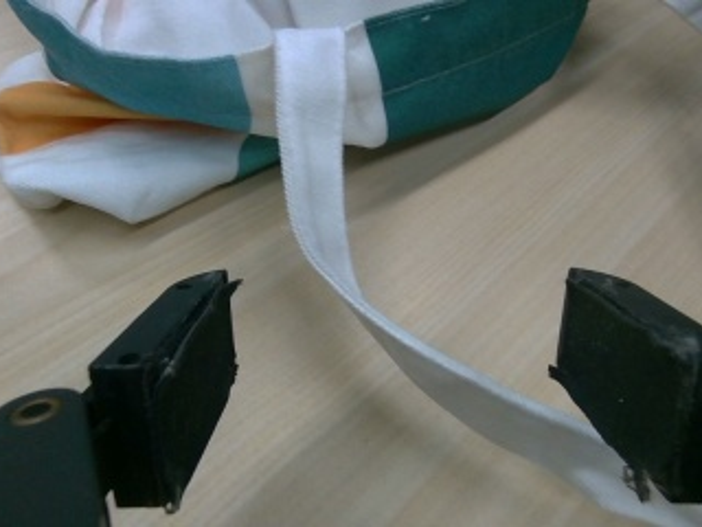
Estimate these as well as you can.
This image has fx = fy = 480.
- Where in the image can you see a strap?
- <378, 319>
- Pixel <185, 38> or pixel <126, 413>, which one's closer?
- pixel <126, 413>
